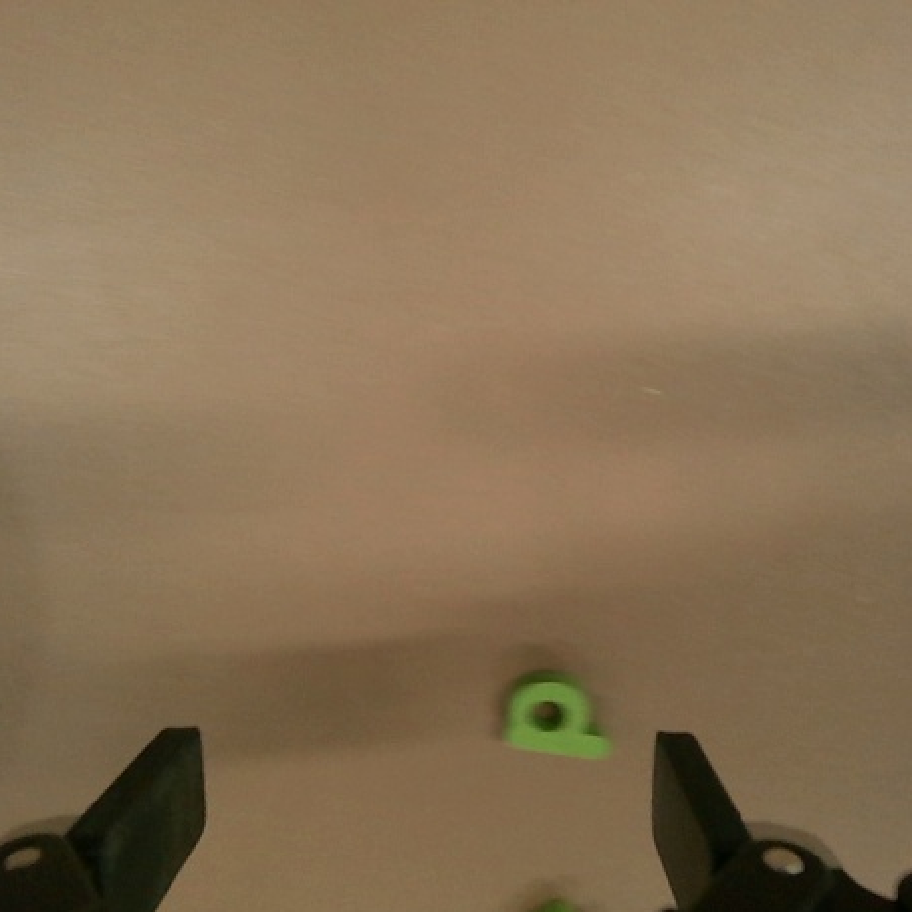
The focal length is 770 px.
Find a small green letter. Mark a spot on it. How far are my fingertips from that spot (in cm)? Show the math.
Where the fingertips would meet: pixel (428, 774), depth ≈ 16.4 cm
Small green letter: pixel (552, 712), depth ≈ 24.5 cm
Forward = object depth - fingertip depth = 24.5 - 16.4 = 8.1 cm
Right of the fingertips ≈ 3.5 cm
Down from the fingertips ≈ 1.1 cm
Total distance = √(forward² + right² + down²) = √(8.1² + 3.5² + 1.1²) = 8.9 cm
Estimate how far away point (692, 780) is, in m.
0.129
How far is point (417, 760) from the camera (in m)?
0.247
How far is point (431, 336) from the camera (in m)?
0.222
